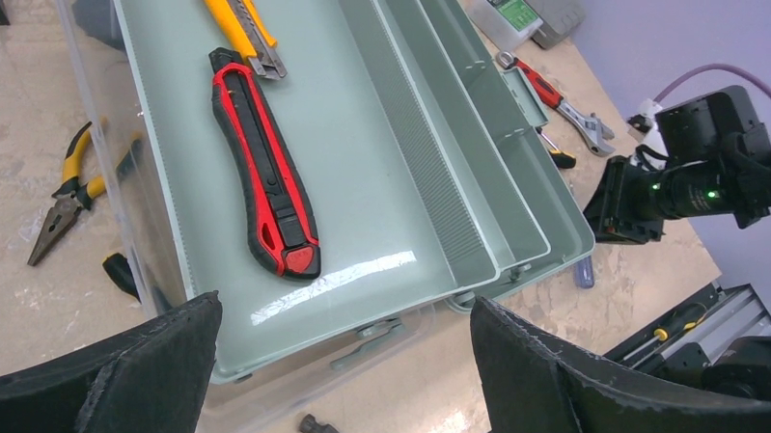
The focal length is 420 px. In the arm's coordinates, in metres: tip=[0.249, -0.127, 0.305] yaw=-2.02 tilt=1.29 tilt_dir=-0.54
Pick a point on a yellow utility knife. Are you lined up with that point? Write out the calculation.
Yellow utility knife: at (258, 39)
Where the gripper would land, going straight down: (266, 380)
Offset right in the image ~ -0.048 m
Offset up in the image ~ 0.198 m
Image right, in the arm's axes = (cos(yaw), sin(yaw)) = (cos(-2.02), sin(-2.02)) = (-0.434, -0.901)
Image up, in the arm's axes = (-sin(yaw), cos(yaw)) = (0.901, -0.434)
Move = offset right * image right + offset up * image up = -0.048 * (-0.434, -0.901) + 0.198 * (0.901, -0.434) = (0.199, -0.043) m
Goal = tip + move = (0.249, -0.127) + (0.199, -0.043) = (0.448, -0.170) m
Distance to move = sqrt(0.199**2 + (-0.043)**2) = 0.204 m
Lined up (within 0.02 m)? 0.204 >= 0.02, so no
